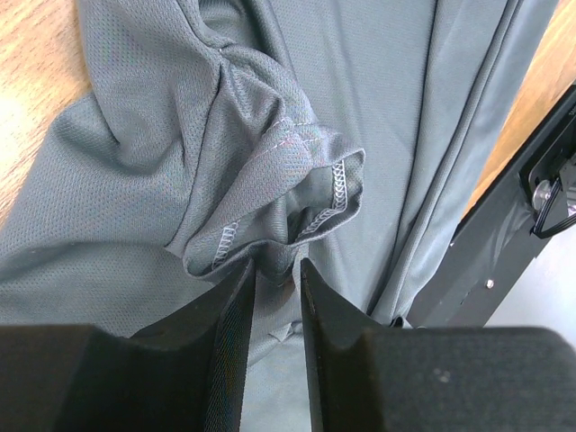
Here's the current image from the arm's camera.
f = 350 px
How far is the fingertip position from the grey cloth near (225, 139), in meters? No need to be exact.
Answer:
0.05
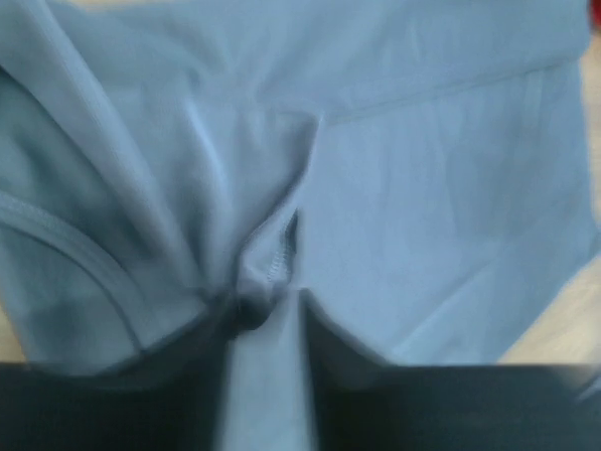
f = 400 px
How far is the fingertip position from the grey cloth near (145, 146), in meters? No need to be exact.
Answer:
0.09
